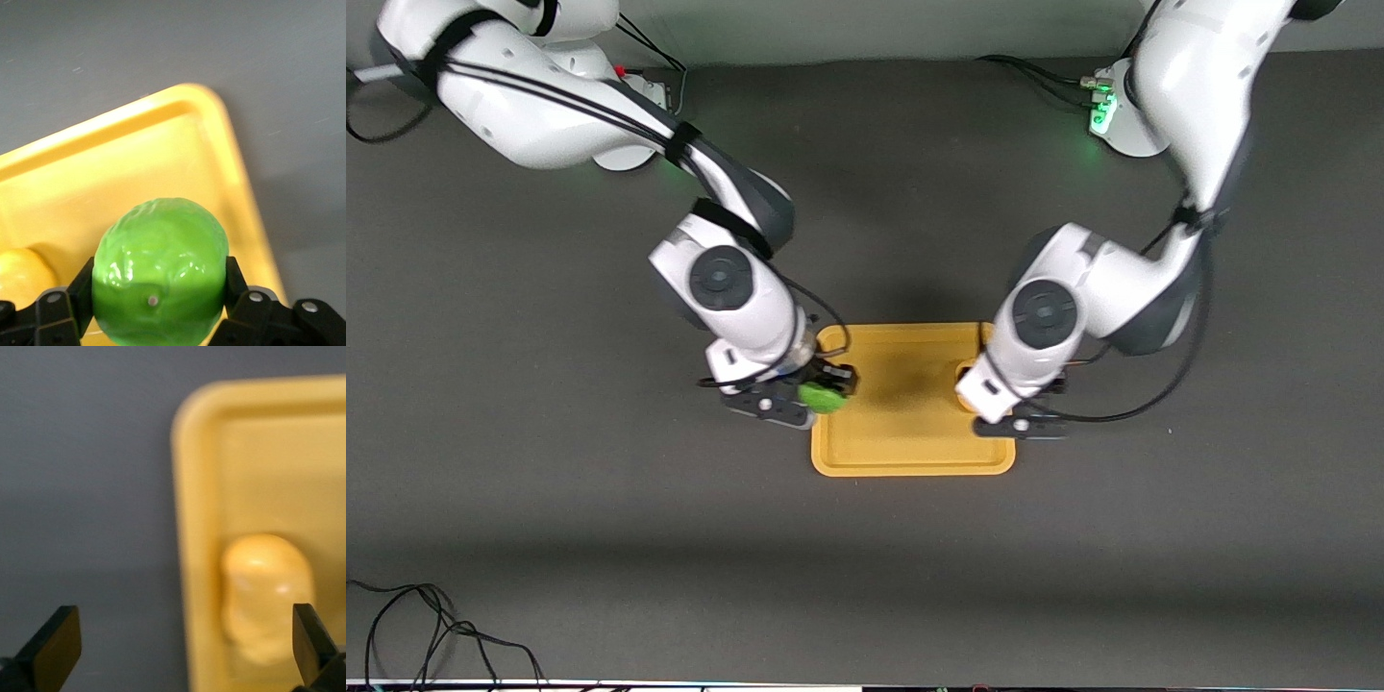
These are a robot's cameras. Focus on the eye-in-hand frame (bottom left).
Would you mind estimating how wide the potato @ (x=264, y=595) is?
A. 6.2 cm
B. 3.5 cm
A.

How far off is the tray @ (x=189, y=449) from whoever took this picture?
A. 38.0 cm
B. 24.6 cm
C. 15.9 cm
B.

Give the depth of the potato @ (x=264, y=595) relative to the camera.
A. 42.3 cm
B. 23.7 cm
B.

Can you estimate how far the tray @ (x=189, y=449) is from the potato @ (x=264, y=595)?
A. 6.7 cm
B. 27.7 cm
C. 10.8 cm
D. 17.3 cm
C.

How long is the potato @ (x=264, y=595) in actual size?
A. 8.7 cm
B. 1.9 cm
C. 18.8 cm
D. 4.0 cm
A.

